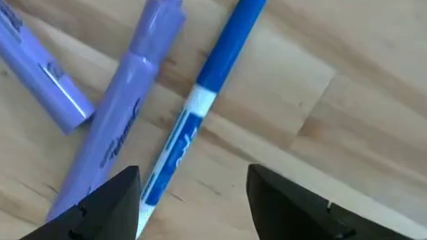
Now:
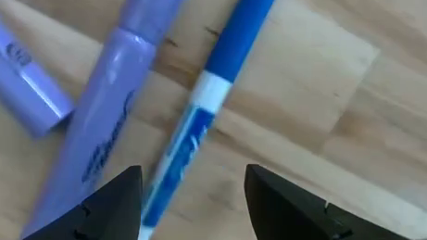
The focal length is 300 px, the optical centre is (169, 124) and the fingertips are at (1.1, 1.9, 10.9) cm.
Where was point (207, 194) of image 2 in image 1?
[197, 180]
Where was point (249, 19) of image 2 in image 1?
[230, 45]
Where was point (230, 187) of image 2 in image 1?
[215, 175]
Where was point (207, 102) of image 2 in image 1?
[198, 108]
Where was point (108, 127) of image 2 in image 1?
[121, 126]
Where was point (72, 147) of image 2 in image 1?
[93, 141]
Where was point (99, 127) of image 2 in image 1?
[114, 126]
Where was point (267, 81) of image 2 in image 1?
[245, 92]
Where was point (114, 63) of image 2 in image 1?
[126, 78]
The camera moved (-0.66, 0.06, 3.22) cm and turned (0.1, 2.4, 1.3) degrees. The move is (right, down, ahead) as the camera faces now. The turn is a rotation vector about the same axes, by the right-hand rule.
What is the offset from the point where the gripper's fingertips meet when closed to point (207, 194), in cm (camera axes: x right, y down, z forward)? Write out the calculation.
Match in image 1: (197, 180)
Lens distortion: small
Corrected for the turn = (197, 180) rotated by (-0.1, -2.4, -1.3) degrees = (186, 180)
Disparity in x = 186 − 207 = -21 px
Pixels from centre = 186 − 169 = 17 px
Depth = (focal length × move right − pixels from centre × move ahead) ÷ disparity = (300 × (-0.66) − 17 × 3.22) ÷ (-21) = (-198 − 54.74) ÷ (-21) = -252.74 ÷ (-21) = 12.0 cm
Right of the camera = (x − centre x) × depth ÷ focal length = (207 − 169) × 12.0 ÷ 300 = 1.5 cm
Down from the camera = (y − centre y) × depth ÷ focal length = (194 − 124) × 12.0 ÷ 300 = 2.8 cm
Offset = (right, down, depth) − fingertips = (1.5, 2.8, 12.0) − (1.1, 1.9, 10.9) = (0.4, 0.9, 1.1) cm
Between the fingers? maybe
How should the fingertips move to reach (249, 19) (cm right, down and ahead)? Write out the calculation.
Match in image 1: (230, 45)
Lens distortion: small
Corrected for the turn = (230, 45) rotated by (-0.1, -2.4, -1.3) degrees = (215, 45)
Disparity in x = 215 − 249 = -34 px
Pixels from centre = 215 − 169 = 46 px
Depth = (focal length × move right − pixels from centre × move ahead) ÷ disparity = (300 × (-0.66) − 46 × 3.22) ÷ (-34) = (-198 − 148.12) ÷ (-34) = -346.12 ÷ (-34) = 10.2 cm
Right of the camera = (x − centre x) × depth ÷ focal length = (249 − 169) × 10.2 ÷ 300 = 2.7 cm
Down from the camera = (y − centre y) × depth ÷ focal length = (19 − 124) × 10.2 ÷ 300 = -3.6 cm
Offset = (right, down, depth) − fingertips = (2.7, -3.6, 10.2) − (1.1, 1.9, 10.9) = (1.6, -5.5, -0.7) cm
Between the fingers? no
